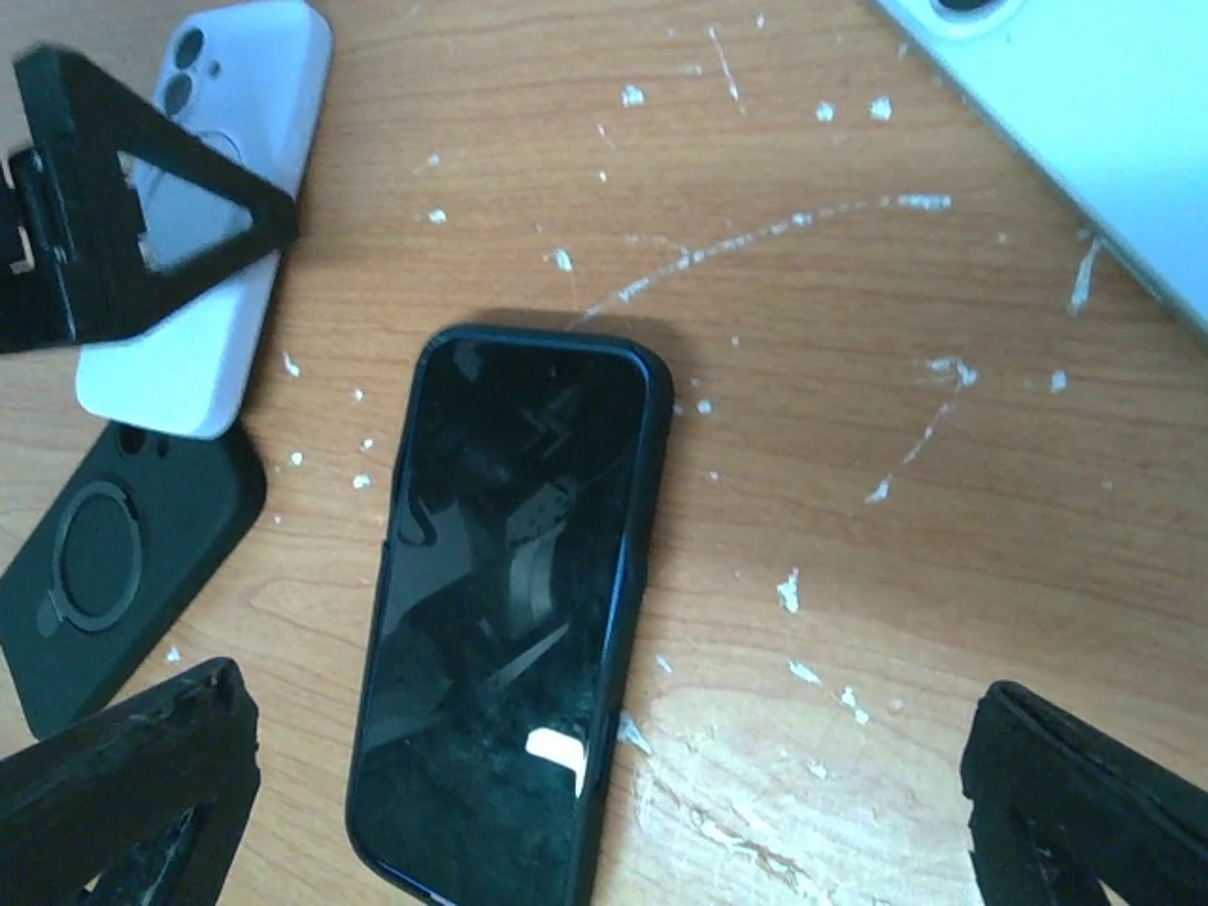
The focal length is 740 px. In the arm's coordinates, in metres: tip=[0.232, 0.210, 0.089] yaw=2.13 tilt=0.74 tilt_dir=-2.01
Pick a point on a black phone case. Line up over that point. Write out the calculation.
Black phone case: pixel (153, 510)
Where the gripper would land: (776, 631)
Offset right in the image ≈ -0.212 m
Offset up in the image ≈ 0.032 m
Image right, in the arm's axes = (cos(yaw), sin(yaw)) = (cos(2.13), sin(2.13)) = (-0.531, 0.848)
Image up, in the arm's axes = (-sin(yaw), cos(yaw)) = (-0.848, -0.531)
Move = offset right × image right + offset up × image up = -0.212 × (-0.531, 0.848) + 0.032 × (-0.848, -0.531) = (0.085, -0.197) m
New position = tip + move = (0.232, 0.210) + (0.085, -0.197) = (0.317, 0.013) m
Length of the move = √(0.085² + (-0.197)²) = 0.215 m
Lined up to begin with (within 0.02 m)? 0.215 ≥ 0.02, so no
